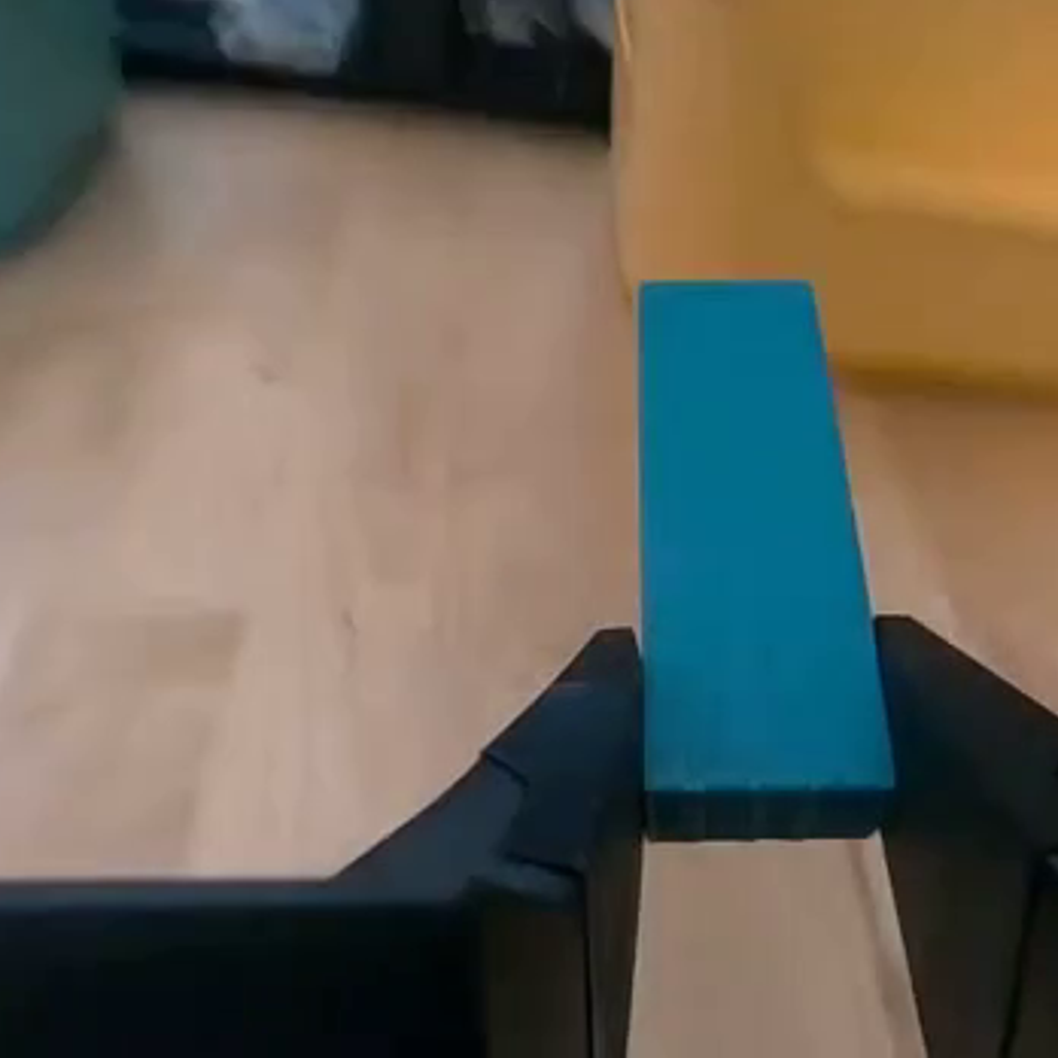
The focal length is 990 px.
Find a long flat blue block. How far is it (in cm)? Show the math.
Pixel: (761, 557)
Edges: (642, 563), (861, 556)
Apparent size = √((861 - 642)² + (563 - 556)²) = 219 px
Real size ≈ 2.2 cm
Distance = focal length · real size / apparent size = 990 · 2.2 / 219 = 9.9 cm
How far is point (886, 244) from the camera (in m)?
0.302
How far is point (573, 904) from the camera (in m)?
0.058
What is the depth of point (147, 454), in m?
0.271
